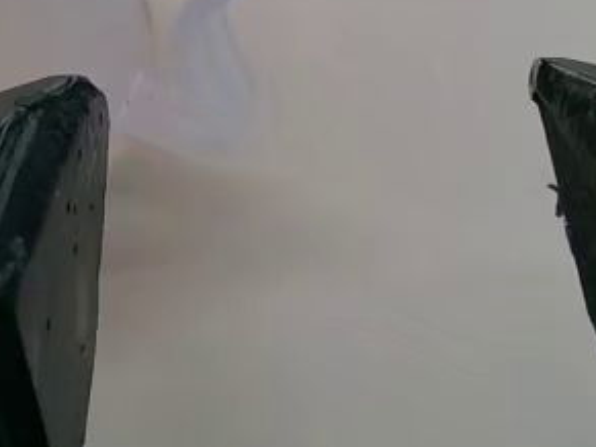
point <39, 146> depth value: 6.9 cm
estimated 3D distance, point <33, 177> to point <39, 146>: 0.5 cm
point <33, 177> or point <582, 255> farther away: point <582, 255>
depth of point <41, 382>: 6.3 cm
point <545, 76> observed depth: 9.8 cm
spatial distance point <582, 255> to point <41, 382>: 5.8 cm
